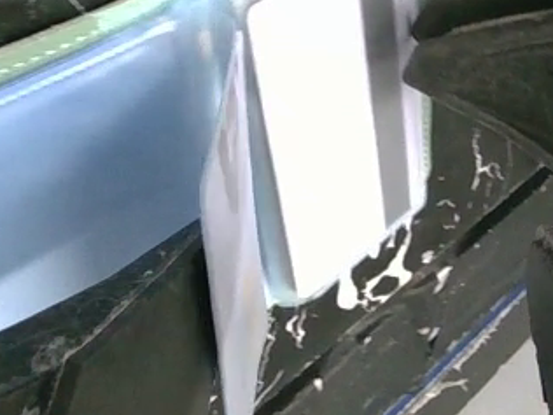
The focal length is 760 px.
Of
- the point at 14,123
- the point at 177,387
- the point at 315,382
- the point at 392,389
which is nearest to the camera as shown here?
the point at 177,387

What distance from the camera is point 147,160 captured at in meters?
0.169

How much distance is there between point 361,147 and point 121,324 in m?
0.120

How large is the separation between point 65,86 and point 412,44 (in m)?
0.095

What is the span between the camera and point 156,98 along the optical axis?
0.535ft

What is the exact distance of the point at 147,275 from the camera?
11.4cm

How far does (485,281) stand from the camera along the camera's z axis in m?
0.357

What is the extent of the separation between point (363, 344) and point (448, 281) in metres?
0.052

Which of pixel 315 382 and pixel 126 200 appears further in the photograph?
pixel 315 382

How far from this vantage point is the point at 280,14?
0.549 ft

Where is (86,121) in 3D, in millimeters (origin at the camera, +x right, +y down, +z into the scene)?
(-37, -17, 155)

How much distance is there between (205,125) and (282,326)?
0.096 m

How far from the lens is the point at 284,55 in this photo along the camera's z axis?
0.565 ft

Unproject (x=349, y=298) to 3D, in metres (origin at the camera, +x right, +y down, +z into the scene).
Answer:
(0.026, 0.032, 0.270)

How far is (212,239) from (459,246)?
20.5 cm

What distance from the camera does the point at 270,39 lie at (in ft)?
0.551

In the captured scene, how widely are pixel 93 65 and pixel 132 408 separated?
3.00 inches

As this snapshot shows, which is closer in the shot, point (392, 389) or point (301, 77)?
point (301, 77)

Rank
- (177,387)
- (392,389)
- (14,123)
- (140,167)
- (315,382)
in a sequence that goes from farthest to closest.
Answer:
(392,389)
(315,382)
(140,167)
(14,123)
(177,387)

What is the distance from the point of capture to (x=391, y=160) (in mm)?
216

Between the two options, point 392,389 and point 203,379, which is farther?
point 392,389

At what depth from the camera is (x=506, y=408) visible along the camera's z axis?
1.550ft

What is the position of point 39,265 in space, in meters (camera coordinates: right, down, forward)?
(-0.047, 0.011, 0.164)
